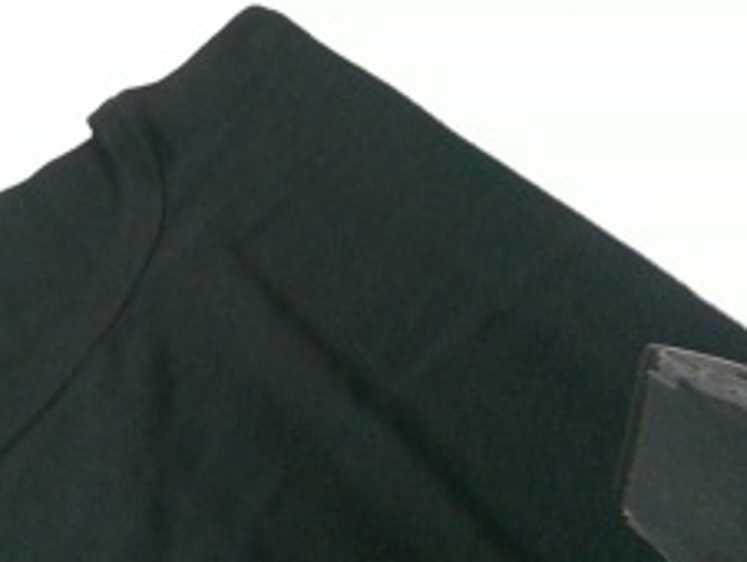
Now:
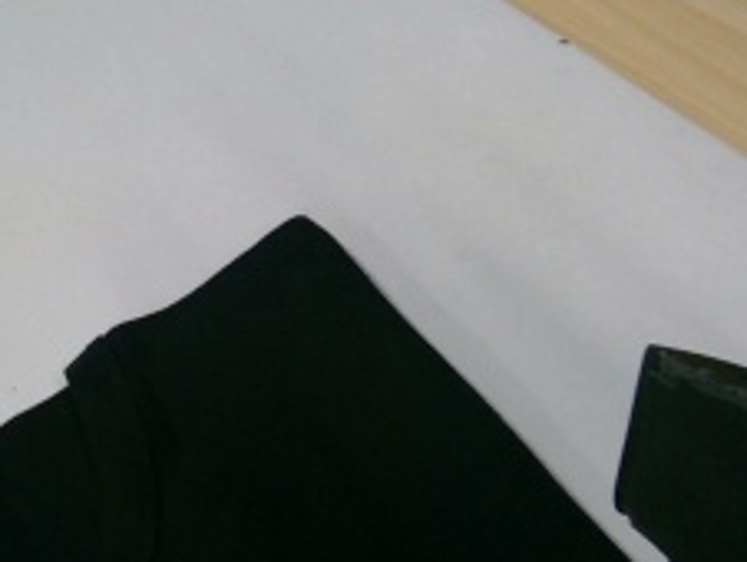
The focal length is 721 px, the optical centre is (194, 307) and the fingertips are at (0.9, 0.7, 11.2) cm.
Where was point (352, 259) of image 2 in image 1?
[314, 38]
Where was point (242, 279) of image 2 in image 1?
[217, 54]
